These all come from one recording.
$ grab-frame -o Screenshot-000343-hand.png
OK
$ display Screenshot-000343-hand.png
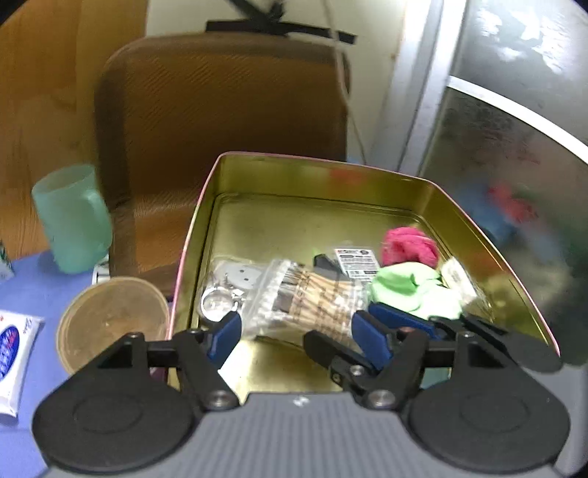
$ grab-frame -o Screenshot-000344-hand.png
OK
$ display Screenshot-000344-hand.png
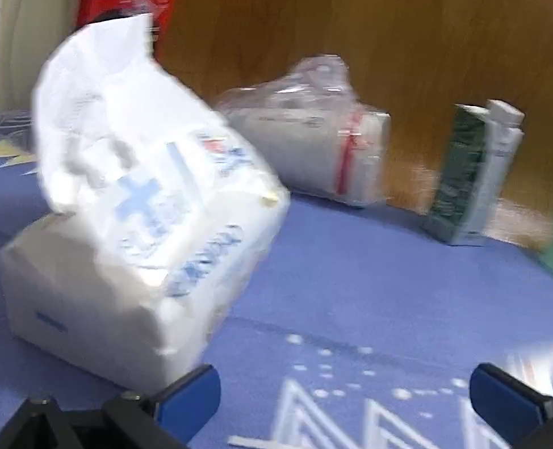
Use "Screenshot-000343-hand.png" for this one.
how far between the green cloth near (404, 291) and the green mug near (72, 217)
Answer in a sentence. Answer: My estimate is 31.8 cm.
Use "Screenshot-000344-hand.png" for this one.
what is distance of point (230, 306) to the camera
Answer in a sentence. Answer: The depth is 19.8 cm.
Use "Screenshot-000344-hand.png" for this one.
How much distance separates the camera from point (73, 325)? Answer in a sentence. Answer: Point (73, 325) sits about 13.6 cm away.
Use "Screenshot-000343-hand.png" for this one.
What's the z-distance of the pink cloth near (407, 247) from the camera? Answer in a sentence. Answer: I'd say 25.1 cm.
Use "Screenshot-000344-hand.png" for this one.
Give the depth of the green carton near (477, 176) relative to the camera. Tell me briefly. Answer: Somewhere near 32.1 cm.
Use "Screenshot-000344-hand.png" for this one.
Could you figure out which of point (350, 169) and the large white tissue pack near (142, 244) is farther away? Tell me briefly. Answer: Point (350, 169), by depth.
